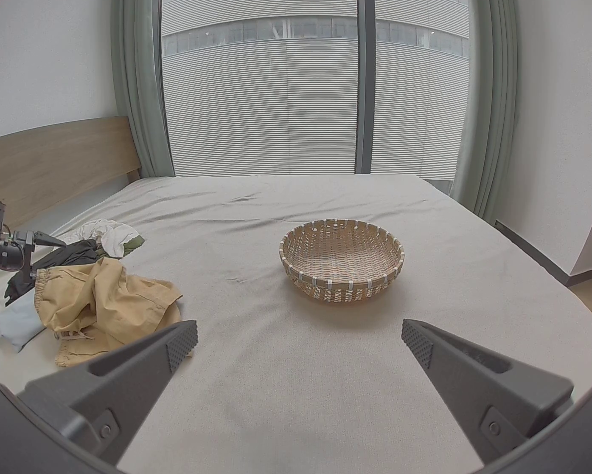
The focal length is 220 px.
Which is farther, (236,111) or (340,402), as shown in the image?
(236,111)

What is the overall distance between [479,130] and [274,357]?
1.64 meters

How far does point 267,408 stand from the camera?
0.27 m

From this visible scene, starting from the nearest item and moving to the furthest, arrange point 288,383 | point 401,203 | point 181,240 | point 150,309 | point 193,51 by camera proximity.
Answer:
1. point 288,383
2. point 150,309
3. point 181,240
4. point 401,203
5. point 193,51

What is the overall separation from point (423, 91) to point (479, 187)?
2.476 ft

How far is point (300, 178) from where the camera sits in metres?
1.26

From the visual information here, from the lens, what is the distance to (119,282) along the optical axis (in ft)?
1.24

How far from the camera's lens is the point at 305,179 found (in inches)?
48.95

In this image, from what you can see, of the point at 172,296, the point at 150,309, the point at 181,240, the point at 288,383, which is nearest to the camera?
the point at 288,383

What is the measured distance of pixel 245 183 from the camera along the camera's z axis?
3.992 ft

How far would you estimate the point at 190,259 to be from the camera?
1.923ft

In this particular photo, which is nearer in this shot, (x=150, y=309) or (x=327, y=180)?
(x=150, y=309)

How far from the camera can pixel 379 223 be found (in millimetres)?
734

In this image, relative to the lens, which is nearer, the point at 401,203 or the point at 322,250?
the point at 322,250

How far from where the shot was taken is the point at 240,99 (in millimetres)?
1268

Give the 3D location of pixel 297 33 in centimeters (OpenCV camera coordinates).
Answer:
(0.8, -127.5, 104.8)

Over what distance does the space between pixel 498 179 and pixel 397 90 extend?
92.7 centimetres

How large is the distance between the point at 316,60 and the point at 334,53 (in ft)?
0.40

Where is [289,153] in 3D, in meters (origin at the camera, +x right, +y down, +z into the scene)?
(-0.047, -0.570, 1.435)

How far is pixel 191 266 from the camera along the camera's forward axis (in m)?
0.56

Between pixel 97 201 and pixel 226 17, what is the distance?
4.772ft

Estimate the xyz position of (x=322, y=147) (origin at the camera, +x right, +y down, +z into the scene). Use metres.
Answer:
(0.180, -0.603, 1.411)

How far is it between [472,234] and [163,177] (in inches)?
70.55
